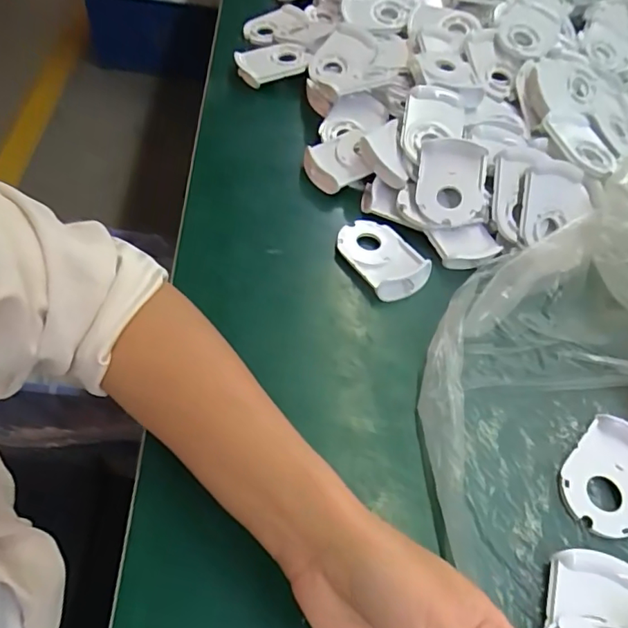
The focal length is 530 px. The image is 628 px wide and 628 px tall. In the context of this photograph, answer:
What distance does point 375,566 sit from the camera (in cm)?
23.0

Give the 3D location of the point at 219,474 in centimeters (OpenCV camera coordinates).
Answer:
(-5.0, 8.6, 28.2)

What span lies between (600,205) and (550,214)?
0.042m

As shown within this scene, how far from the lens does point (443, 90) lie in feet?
1.644

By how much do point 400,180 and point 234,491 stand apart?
0.317 meters

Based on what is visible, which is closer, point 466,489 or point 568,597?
point 568,597

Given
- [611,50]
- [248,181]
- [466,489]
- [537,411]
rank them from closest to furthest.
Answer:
[466,489]
[537,411]
[248,181]
[611,50]

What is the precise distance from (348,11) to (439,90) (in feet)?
0.688

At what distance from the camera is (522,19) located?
1.868ft

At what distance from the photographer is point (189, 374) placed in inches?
11.63

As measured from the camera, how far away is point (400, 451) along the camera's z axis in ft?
1.157

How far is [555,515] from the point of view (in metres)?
0.342

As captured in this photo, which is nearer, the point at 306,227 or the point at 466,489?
the point at 466,489

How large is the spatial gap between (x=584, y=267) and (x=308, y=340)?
251mm

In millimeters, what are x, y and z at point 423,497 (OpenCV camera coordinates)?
(70, 117, 336)

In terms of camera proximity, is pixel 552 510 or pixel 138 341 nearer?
pixel 138 341

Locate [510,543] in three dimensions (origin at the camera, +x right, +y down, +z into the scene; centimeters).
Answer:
(12.2, 14.3, 32.8)

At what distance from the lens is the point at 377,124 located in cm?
52.2

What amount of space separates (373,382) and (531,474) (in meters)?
0.123

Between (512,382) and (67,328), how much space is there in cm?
30.9

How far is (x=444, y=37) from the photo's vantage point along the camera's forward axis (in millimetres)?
593

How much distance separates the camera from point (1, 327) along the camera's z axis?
0.246m

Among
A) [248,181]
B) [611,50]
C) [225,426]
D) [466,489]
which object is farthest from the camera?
[611,50]
